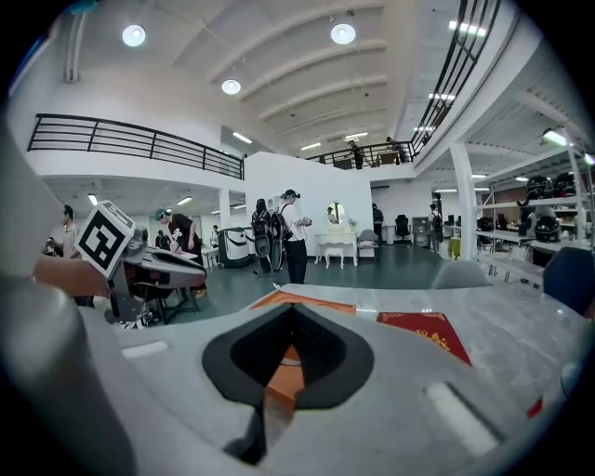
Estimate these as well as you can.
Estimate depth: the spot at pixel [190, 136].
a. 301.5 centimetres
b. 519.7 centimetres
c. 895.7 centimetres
a. 301.5 centimetres
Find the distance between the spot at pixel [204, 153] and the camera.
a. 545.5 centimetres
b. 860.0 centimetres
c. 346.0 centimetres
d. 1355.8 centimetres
c. 346.0 centimetres
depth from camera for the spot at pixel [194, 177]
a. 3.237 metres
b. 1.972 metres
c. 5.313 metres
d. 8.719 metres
a. 3.237 metres
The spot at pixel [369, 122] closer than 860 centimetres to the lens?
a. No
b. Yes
b. Yes
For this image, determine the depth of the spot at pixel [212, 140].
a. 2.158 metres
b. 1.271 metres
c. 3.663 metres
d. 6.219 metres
c. 3.663 metres
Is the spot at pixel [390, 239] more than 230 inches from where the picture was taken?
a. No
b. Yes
a. No
